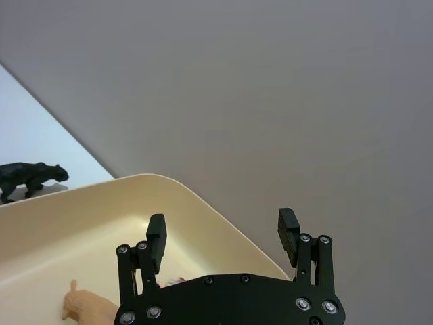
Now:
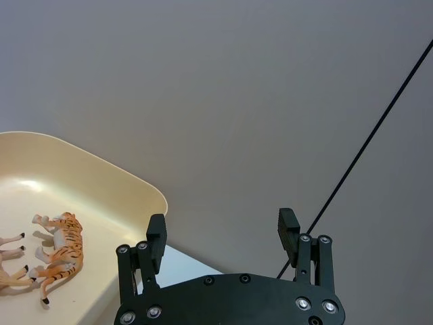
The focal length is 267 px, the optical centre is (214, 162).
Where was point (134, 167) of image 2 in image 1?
[263, 242]
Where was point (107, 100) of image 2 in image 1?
[250, 160]
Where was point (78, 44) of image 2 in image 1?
[231, 92]
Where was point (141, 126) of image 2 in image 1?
[285, 199]
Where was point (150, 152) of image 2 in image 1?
hidden
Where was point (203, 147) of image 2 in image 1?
[372, 249]
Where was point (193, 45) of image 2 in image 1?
[393, 116]
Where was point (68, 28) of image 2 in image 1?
[224, 75]
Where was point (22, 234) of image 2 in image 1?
hidden
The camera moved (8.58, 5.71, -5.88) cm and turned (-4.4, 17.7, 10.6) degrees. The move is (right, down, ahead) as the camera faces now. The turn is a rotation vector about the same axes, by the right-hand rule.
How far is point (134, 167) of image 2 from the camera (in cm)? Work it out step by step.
In image 1: (263, 242)
Lens distortion: small
Without the rotation = (263, 242) rotated by (4.4, -17.7, -10.6) degrees = (192, 217)
Disparity in x = 192 - 134 = 58 px
Pixels from centre = 192 - 214 = -22 px
Depth = (focal length · move right - pixels from centre · move ahead) / disparity = (267 · 8.58 - (-22) · (-5.88)) / 58 = (2290.86 - 129.36) / 58 = 2161.5 / 58 = 37.3 cm
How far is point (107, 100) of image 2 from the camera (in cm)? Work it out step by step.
In image 1: (250, 160)
Lens distortion: small
Without the rotation = (250, 160) rotated by (4.4, -17.7, -10.6) degrees = (164, 140)
Disparity in x = 164 - 107 = 57 px
Pixels from centre = 164 - 214 = -50 px
Depth = (focal length · move right - pixels from centre · move ahead) / disparity = (267 · 8.58 - (-50) · (-5.88)) / 57 = (2290.86 - 294) / 57 = 1996.86 / 57 = 35.0 cm
